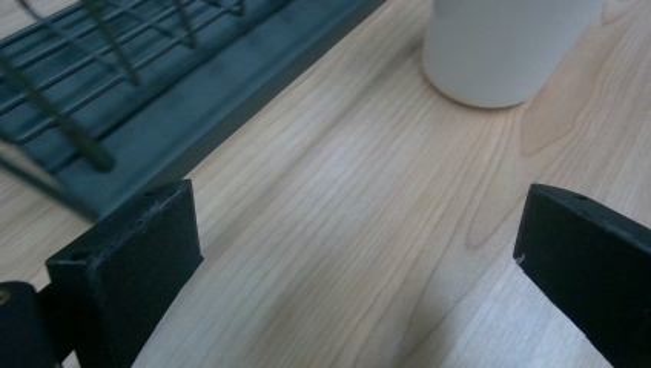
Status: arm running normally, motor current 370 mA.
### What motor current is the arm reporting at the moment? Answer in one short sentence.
The motor current is 370 mA.

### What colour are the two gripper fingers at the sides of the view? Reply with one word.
Black

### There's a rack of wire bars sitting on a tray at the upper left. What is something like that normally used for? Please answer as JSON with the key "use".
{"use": "holding washed dishes while they drain and dry"}

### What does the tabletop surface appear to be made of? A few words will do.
Wood or wood-look laminate

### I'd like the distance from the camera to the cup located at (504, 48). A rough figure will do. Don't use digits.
fourteen centimetres

